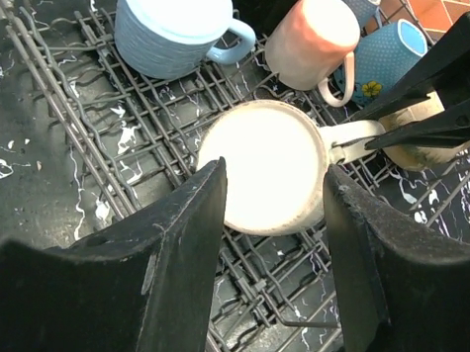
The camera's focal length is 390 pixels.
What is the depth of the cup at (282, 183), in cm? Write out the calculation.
True size ~ 9.3 cm
Edge pixels: (272, 234), (297, 109)
Apparent size = sqrt((297 - 272)**2 + (234 - 109)**2) = 127 px
Distance from the camera = focal length * true size / apparent size = 390 * 9.3 / 127 = 28.6 cm
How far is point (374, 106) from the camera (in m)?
0.304
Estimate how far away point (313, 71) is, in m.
0.445
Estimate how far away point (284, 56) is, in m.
0.445
